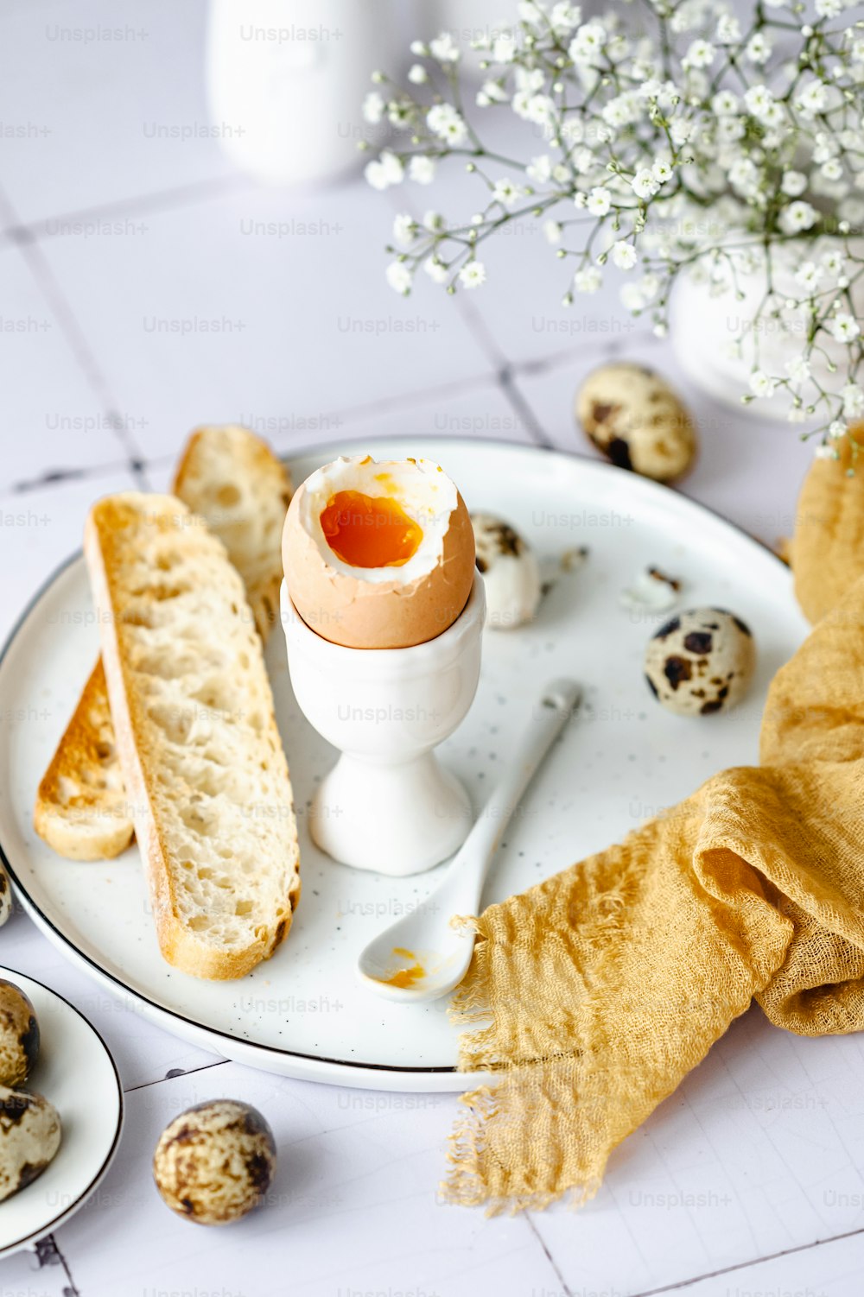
viewer distance to the toasted baguette slice at [193, 734] - 544 millimetres.
distance from camera to the white ceramic vase at [760, 338] - 627 millimetres.
3D dist the white ceramic egg cup at [388, 739] to the white ceramic spoon at [460, 885] - 48 millimetres.
estimated depth of the cracked egg shell at [379, 553] - 481 millimetres.
camera-to-speckled quail egg at [214, 1161] distance - 466 millimetres.
further back: the white ceramic spoon or the point at [211, 468] - The point at [211, 468].
the white ceramic egg cup camera depth - 495 millimetres.
